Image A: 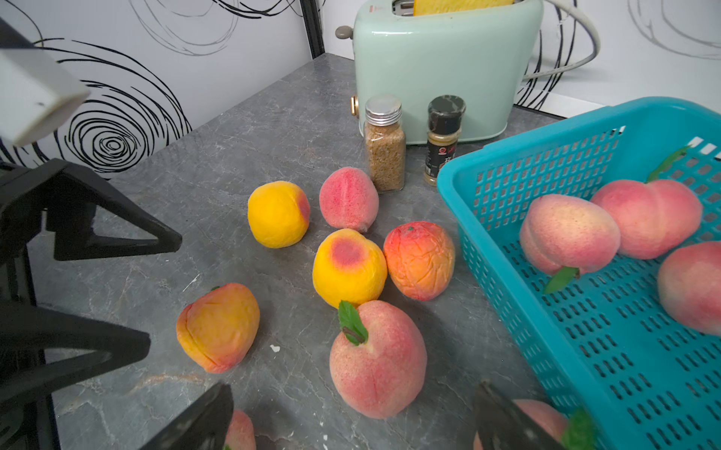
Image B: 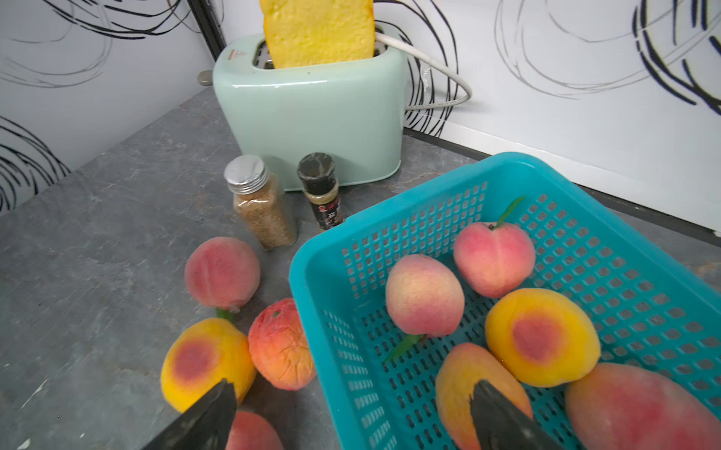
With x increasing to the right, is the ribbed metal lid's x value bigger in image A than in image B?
yes
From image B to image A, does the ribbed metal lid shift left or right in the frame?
right
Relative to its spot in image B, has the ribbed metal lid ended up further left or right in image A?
right
